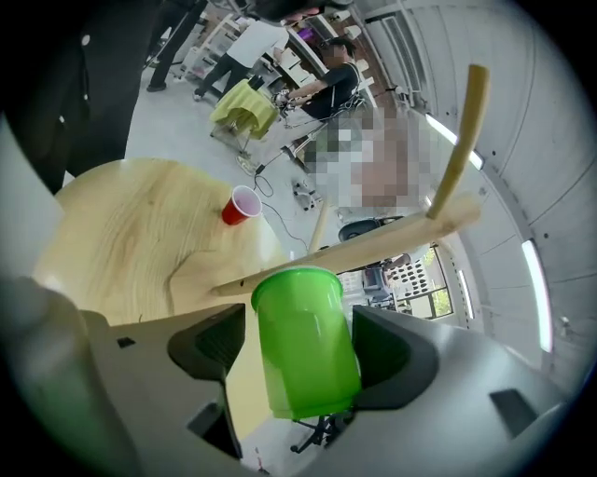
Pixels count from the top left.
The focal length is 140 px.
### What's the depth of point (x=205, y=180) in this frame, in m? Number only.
0.30

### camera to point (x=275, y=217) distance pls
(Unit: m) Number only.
1.72

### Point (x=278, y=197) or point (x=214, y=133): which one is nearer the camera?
point (x=214, y=133)

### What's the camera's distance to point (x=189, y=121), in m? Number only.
1.05

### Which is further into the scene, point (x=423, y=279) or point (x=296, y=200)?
point (x=423, y=279)

